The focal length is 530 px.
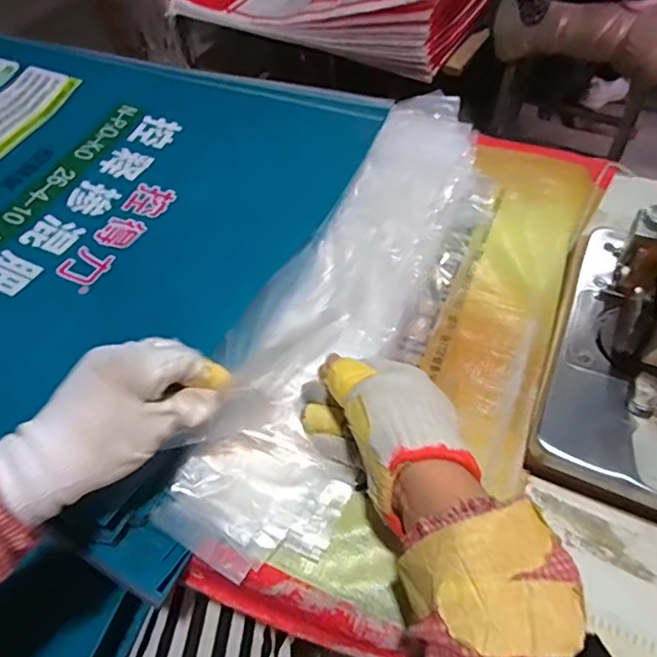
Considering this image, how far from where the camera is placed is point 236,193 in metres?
0.605

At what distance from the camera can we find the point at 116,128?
61.1cm

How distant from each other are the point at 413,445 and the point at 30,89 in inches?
26.28

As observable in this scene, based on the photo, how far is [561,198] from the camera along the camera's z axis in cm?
54.7

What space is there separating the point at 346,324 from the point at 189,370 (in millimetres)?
157

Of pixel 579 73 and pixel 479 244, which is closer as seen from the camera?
pixel 479 244

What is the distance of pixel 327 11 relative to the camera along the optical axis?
1512 mm

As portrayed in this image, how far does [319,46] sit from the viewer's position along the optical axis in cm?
157.7

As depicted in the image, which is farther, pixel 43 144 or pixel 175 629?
pixel 43 144

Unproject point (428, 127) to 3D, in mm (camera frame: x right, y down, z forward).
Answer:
(105, -210, 550)

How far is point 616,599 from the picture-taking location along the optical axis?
0.357m

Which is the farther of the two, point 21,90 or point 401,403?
point 21,90

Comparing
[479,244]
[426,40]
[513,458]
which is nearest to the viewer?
[513,458]

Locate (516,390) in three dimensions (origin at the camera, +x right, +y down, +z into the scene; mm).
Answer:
(145, 47, 412)

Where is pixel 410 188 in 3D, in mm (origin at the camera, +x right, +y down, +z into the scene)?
(80, -136, 514)

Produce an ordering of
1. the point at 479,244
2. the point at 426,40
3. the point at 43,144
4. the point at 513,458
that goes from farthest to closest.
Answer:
the point at 426,40 > the point at 43,144 > the point at 479,244 > the point at 513,458

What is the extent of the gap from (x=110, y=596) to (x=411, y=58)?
144.3 cm

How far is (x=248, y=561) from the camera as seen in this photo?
35.0 centimetres

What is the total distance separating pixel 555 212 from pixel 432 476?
1.192 feet

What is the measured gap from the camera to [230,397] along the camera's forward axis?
1.120 feet

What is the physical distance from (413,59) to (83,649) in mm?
1480

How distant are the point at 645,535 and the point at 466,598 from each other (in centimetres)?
20.8

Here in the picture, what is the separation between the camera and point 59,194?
1.847 feet
